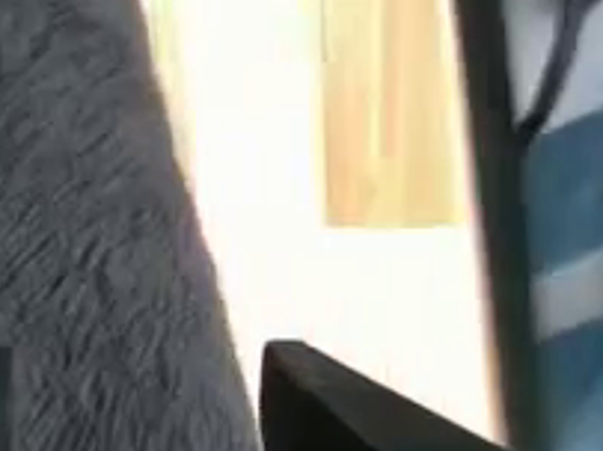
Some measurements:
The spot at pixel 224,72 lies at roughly 24 centimetres from the camera.
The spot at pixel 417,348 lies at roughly 26 centimetres from the camera.
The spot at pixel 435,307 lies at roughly 27 centimetres from the camera.
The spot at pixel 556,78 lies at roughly 30 centimetres from the camera.
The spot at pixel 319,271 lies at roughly 25 centimetres from the camera.
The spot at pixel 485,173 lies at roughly 29 centimetres from the camera.
